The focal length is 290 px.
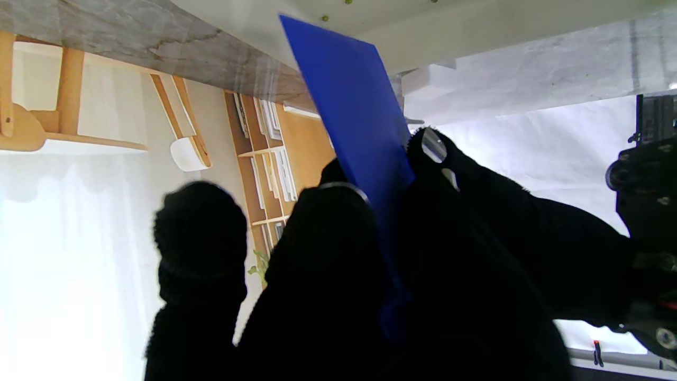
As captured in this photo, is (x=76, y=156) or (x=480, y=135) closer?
(x=76, y=156)

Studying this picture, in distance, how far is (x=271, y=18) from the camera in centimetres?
24.2

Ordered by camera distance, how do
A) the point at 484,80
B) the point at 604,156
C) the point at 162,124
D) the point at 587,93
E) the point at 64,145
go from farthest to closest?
the point at 604,156
the point at 587,93
the point at 484,80
the point at 162,124
the point at 64,145

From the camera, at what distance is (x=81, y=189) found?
11.76 inches

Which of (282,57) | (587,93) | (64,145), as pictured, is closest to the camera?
(282,57)

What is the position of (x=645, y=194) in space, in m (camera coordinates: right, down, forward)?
(0.172, 0.001, 0.155)

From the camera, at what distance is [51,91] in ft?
0.991

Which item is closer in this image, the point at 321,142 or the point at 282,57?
the point at 282,57

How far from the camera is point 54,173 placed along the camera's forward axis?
28.6cm

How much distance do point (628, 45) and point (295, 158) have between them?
0.502 m

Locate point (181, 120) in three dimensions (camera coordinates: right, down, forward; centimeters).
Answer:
(-21.0, -10.1, 40.4)

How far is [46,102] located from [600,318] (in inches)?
19.15

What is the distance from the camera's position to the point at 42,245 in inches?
10.46

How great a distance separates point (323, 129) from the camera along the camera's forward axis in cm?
65.6

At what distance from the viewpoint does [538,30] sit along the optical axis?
244mm

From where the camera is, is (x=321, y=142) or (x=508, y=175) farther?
(x=508, y=175)

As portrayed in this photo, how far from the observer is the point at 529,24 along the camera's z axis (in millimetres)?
246

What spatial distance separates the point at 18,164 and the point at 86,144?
2.32 inches

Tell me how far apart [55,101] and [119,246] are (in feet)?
0.551

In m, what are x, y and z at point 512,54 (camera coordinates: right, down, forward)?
(0.237, -0.180, 0.375)

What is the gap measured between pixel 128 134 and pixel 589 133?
5.829 ft

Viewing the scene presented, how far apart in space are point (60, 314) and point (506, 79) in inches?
25.45

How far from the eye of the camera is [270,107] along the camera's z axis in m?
0.546
